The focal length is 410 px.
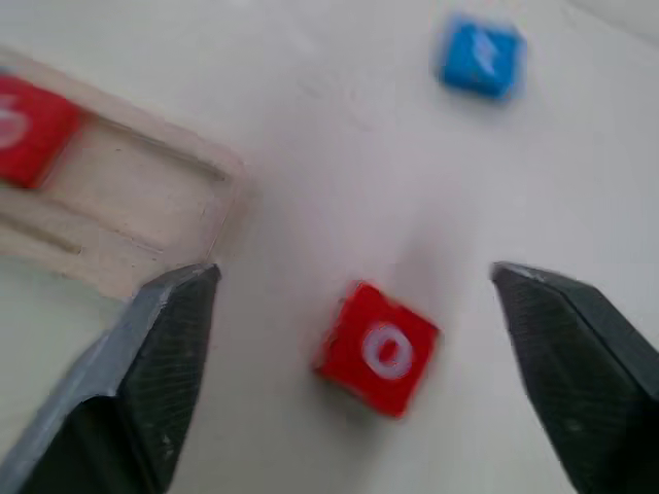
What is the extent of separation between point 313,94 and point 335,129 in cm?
1.9

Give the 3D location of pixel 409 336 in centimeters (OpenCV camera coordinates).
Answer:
(2.6, 2.7, 12.4)

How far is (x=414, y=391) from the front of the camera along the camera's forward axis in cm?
12.0

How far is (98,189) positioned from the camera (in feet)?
0.450

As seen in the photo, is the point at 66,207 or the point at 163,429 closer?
the point at 163,429

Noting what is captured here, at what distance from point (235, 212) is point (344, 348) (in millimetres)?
61

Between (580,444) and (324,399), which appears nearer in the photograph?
(580,444)

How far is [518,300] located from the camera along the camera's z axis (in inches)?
3.50

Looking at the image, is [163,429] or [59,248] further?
[59,248]

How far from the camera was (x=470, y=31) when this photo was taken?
0.174m

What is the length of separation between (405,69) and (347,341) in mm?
124

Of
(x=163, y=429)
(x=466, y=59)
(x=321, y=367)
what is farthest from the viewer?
(x=466, y=59)

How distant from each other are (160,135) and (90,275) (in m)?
0.055

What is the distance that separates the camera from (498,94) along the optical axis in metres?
0.174

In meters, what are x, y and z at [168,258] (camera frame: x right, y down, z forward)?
(-0.051, 0.004, 0.133)

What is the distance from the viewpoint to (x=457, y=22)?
0.617 ft

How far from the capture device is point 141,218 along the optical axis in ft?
0.447

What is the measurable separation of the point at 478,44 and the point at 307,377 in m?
0.153

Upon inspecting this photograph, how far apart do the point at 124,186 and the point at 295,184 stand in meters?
0.060

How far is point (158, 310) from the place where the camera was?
2.69 inches

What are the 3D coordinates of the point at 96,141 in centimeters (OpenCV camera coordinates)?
(-8.0, -3.7, 14.3)

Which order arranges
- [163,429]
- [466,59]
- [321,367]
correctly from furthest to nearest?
[466,59] > [321,367] > [163,429]

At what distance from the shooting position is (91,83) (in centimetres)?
15.4
